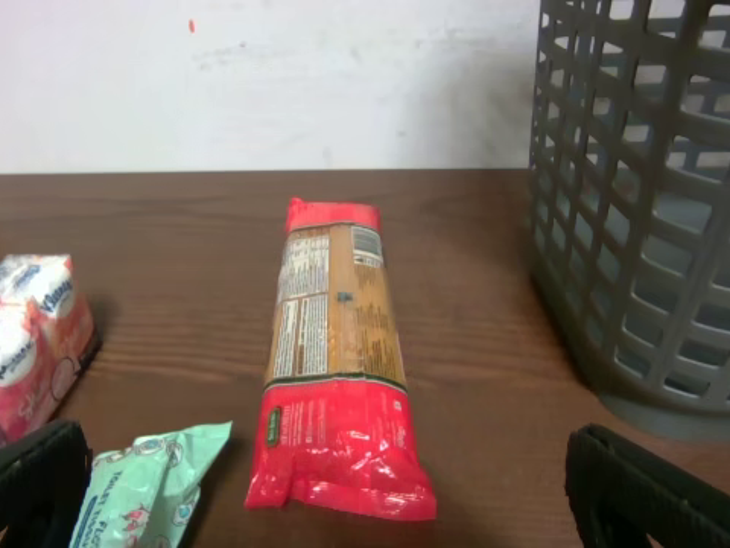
1. Quick one: pixel (x=510, y=510) or pixel (x=371, y=312), which is farther out from the camera?
pixel (x=371, y=312)
2. Quick one: pixel (x=44, y=497) or pixel (x=571, y=198), which is farther out from the camera?
pixel (x=571, y=198)
3. Quick one: pixel (x=53, y=341) or pixel (x=651, y=518), which is farther out from the camera?
pixel (x=53, y=341)
4. Give me the range from the camera to pixel (x=373, y=79). Report lengths in millimetres. Roughly is fine. Digits only.
557
5. how far away is pixel (x=53, y=341) from pixel (x=371, y=312)
Report lengths in millimetres. Roughly is fine. Digits only.
202
